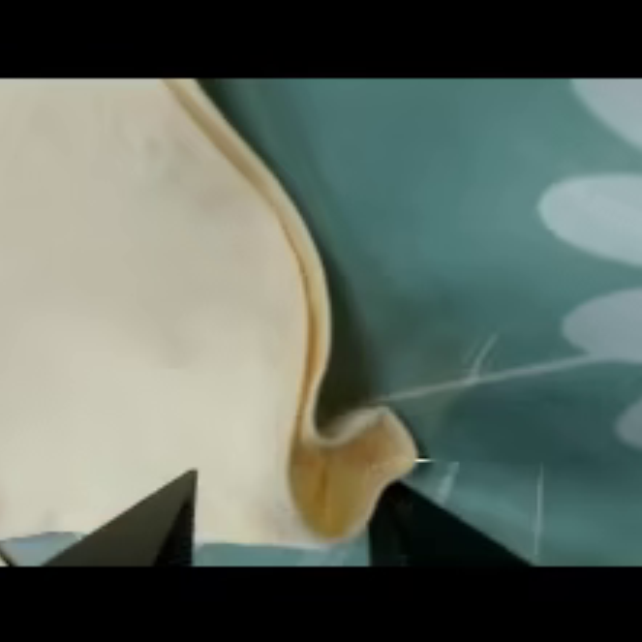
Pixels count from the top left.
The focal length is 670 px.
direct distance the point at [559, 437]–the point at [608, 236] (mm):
47
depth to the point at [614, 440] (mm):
137
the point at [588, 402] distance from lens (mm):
135
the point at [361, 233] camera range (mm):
143
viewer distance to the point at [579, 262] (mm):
121
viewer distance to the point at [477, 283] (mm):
134
